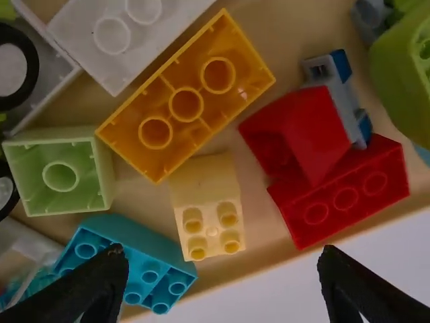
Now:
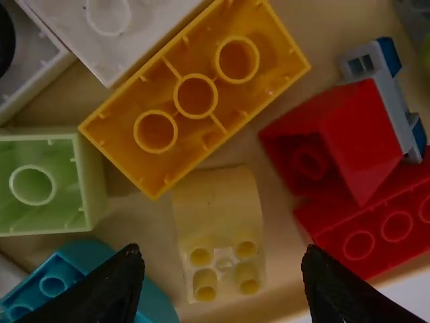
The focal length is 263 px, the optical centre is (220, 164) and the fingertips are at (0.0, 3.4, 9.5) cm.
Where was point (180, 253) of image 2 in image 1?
[177, 224]
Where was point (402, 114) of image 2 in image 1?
[351, 112]
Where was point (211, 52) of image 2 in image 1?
[197, 67]
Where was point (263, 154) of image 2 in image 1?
[242, 143]
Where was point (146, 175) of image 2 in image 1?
[149, 167]
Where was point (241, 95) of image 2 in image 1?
[222, 99]
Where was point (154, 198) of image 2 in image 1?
[156, 183]
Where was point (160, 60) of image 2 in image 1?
[158, 78]
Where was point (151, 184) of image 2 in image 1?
[153, 173]
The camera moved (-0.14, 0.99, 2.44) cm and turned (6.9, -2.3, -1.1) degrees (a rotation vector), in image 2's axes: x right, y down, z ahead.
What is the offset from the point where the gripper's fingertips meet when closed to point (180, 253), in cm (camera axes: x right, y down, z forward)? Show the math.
Match in image 1: (177, 224)
Lens distortion: small
With the camera's turn undone = (177, 224) rotated by (-6.9, 2.3, 1.1) degrees = (185, 257)
Parallax in x = 185 - 180 = 5 px, too small to triangulate
Depth by eye: about 9.6 cm
Right of the camera = (x - centre x) * depth / focal length = (180 - 220) * 9.6 / 263 = -1.5 cm
Down from the camera = (y - centre y) * depth / focal length = (253 - 164) * 9.6 / 263 = 3.2 cm
From the fingertips = (right, down, depth) - fingertips = (-1.5, 3.2, 9.6) - (0.0, 3.4, 9.5) = (-1.5, -0.2, 0.1) cm
Would the fingertips close on that exact spot? yes
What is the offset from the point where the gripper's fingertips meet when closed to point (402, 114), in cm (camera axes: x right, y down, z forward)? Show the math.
Match in image 1: (351, 112)
Lens distortion: small
With the camera's turn undone = (351, 112) rotated by (-6.9, 2.3, 1.1) degrees = (363, 146)
Parallax in x = 363 - 402 = -39 px
Pixels from centre = 363 - 220 = 143 px
Depth = (focal length * move right - pixels from centre * move ahead) / parallax = (263 * (-0.14) - 143 * 2.44) / (-39) = (-36.82 - 348.92) / (-39) = -385.74 / (-39) = 9.9 cm
Right of the camera = (x - centre x) * depth / focal length = (402 - 220) * 9.9 / 263 = 6.9 cm
Down from the camera = (y - centre y) * depth / focal length = (114 - 164) * 9.9 / 263 = -1.9 cm
From the fingertips = (right, down, depth) - fingertips = (6.9, -1.9, 9.9) - (0.0, 3.4, 9.5) = (6.9, -5.3, 0.4) cm
Would the fingertips close on that exact spot? no
